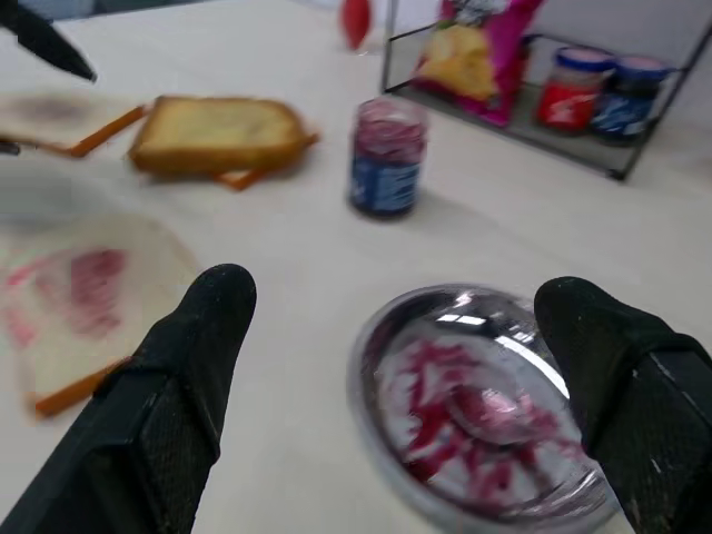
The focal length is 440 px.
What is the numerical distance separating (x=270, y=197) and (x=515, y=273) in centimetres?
19.8

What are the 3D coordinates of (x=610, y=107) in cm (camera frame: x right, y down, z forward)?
(27.8, -17.2, 46.5)

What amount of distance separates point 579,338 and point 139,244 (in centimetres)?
27.3

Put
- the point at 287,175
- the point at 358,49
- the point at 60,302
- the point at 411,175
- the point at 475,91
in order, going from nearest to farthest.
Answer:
the point at 60,302
the point at 411,175
the point at 287,175
the point at 475,91
the point at 358,49

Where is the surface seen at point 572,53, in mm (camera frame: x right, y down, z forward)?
(233, -225, 456)

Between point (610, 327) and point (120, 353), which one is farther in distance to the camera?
point (120, 353)

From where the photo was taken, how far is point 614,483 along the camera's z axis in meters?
0.07

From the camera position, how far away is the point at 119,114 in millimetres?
421

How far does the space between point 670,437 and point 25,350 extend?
0.868 feet

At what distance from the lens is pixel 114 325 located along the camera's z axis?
237 mm

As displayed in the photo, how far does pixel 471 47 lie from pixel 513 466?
0.42 metres

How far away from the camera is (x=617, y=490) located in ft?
0.24

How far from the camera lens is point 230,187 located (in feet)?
1.18

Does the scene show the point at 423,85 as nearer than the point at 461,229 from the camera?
No

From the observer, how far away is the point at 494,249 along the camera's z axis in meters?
0.33

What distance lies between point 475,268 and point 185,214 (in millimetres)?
219

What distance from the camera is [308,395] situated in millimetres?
225

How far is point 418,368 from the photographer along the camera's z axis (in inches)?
9.50

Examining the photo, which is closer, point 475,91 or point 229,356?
point 229,356

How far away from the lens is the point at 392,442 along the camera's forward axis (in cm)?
20.9

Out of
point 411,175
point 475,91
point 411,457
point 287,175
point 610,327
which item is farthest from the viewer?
point 475,91

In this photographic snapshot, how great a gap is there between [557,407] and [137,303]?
9.29 inches

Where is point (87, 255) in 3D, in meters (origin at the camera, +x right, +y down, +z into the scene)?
(-0.166, -0.008, 0.273)
